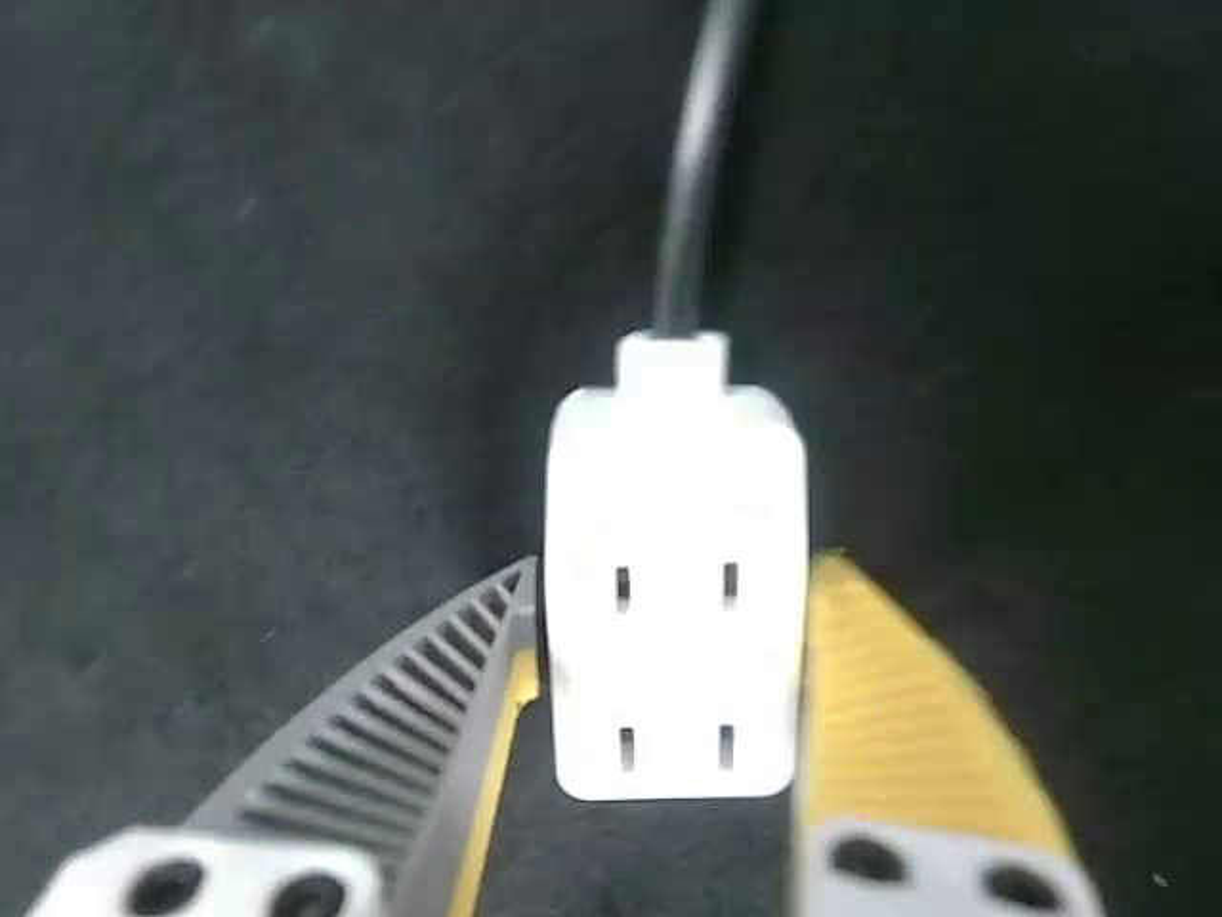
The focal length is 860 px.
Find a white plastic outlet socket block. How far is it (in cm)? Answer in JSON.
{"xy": [676, 558], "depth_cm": 9.8}
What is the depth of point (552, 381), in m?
0.108
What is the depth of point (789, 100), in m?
0.100
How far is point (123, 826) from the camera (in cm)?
13.4
